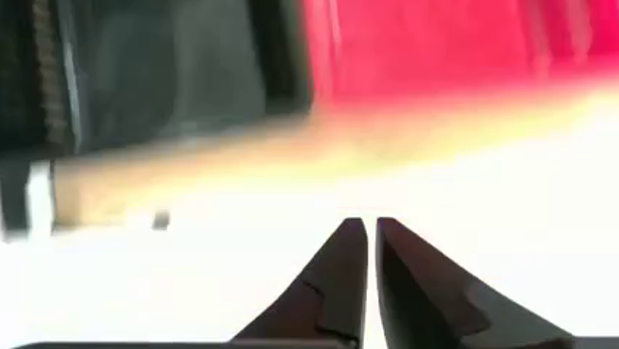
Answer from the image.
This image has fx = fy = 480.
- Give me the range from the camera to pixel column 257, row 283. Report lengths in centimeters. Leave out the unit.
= 36.2
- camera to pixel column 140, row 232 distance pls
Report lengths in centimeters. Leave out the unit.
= 36.7
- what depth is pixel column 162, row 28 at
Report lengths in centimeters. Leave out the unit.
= 23.0
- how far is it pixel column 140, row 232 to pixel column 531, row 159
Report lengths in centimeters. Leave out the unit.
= 30.6
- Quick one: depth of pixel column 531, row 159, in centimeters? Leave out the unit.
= 37.7
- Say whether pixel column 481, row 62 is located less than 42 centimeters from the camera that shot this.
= Yes
